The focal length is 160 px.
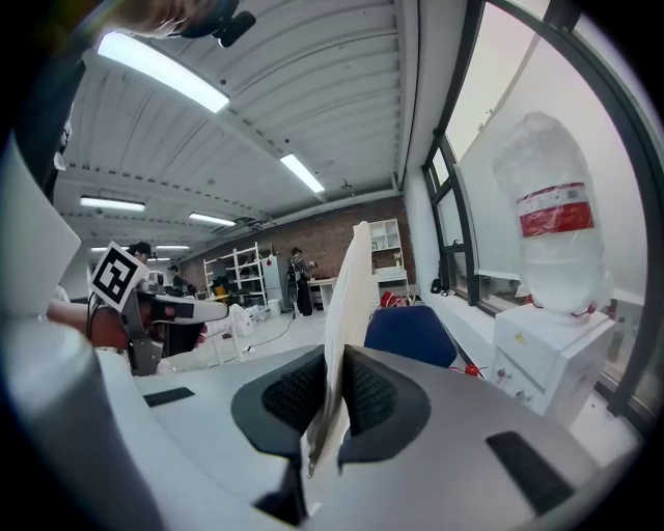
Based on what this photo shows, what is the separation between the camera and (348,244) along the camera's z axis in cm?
401.0

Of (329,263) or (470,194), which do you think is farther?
(329,263)

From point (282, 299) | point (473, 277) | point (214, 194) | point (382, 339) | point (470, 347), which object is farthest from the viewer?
point (282, 299)

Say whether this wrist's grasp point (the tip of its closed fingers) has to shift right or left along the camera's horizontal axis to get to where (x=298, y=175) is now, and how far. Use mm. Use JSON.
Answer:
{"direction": "left", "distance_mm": 606}

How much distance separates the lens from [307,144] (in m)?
2.013

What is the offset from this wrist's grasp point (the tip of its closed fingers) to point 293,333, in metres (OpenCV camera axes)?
(-0.767, 1.120, 2.536)

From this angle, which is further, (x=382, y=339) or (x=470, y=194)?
(x=470, y=194)

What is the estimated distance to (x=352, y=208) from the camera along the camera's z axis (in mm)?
3907

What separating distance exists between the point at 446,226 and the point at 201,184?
4326 millimetres

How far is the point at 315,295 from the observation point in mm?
4118

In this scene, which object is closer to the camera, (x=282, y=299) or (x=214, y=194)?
(x=214, y=194)

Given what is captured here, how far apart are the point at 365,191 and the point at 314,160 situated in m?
1.926

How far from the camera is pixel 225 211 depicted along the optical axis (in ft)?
10.710

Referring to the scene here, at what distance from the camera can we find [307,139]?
1.902m

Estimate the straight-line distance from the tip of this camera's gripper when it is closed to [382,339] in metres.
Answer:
0.699

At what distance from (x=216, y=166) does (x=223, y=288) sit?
11.164 ft

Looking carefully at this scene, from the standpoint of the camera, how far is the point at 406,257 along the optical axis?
11.887 feet

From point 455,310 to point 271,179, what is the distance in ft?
12.122

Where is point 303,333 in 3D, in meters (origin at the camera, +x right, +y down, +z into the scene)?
(-0.579, 1.155, 2.622)

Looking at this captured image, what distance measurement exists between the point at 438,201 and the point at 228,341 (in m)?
4.299

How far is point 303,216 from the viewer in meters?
4.049

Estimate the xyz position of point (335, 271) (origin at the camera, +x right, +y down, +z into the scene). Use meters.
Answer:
(-0.021, 0.090, 4.163)

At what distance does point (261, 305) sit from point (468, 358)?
14.371ft

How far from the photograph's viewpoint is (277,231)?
453.7cm

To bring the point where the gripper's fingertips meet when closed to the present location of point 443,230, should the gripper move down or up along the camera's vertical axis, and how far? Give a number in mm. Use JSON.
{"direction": "up", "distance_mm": 665}

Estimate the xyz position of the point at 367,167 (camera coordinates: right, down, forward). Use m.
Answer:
(0.636, -2.042, 2.855)

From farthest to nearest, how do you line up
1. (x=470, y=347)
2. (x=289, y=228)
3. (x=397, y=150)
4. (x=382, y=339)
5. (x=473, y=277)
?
1. (x=289, y=228)
2. (x=397, y=150)
3. (x=473, y=277)
4. (x=470, y=347)
5. (x=382, y=339)
